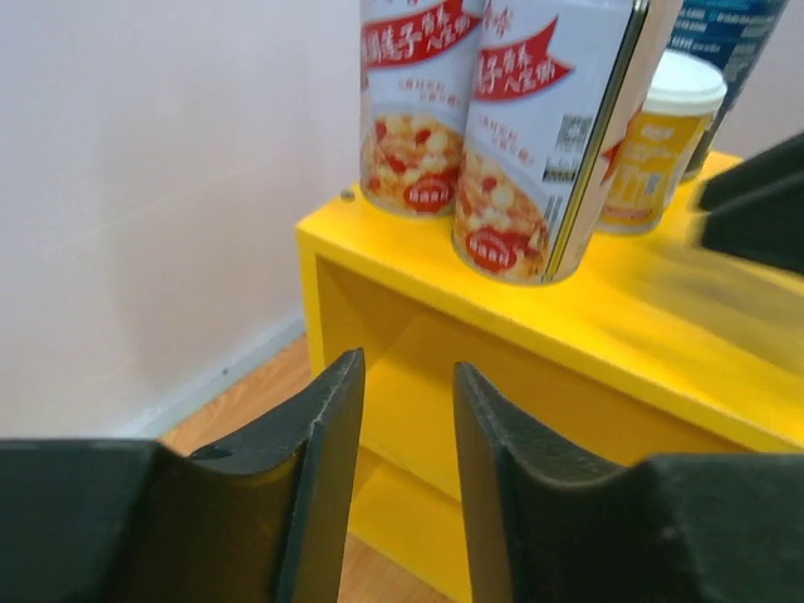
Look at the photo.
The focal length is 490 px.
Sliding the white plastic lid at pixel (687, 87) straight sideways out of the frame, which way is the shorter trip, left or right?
right
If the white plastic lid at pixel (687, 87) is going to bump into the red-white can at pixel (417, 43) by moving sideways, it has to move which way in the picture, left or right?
left
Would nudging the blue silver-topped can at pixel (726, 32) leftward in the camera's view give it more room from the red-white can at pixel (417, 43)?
no
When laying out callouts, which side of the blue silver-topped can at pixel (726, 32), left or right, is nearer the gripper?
left
